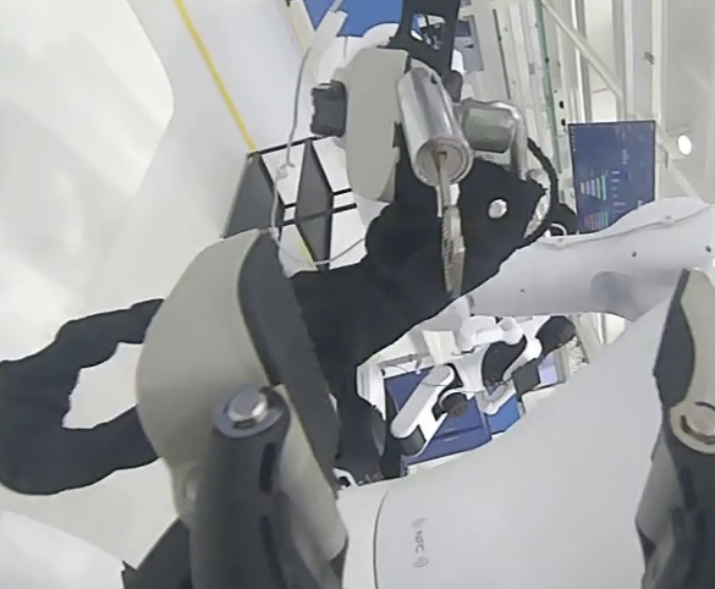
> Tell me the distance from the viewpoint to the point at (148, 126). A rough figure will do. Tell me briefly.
Maybe 0.62m.
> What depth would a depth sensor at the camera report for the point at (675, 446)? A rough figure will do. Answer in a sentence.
I'd estimate 0.08m.
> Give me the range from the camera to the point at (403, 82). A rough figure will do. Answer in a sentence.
I'd say 0.21m.
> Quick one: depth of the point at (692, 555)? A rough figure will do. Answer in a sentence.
Its depth is about 0.06m.
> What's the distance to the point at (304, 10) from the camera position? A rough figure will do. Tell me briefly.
About 4.26m.
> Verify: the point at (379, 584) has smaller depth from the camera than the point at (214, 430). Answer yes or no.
No.
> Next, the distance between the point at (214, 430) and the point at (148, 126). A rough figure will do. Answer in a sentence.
My estimate is 0.59m.
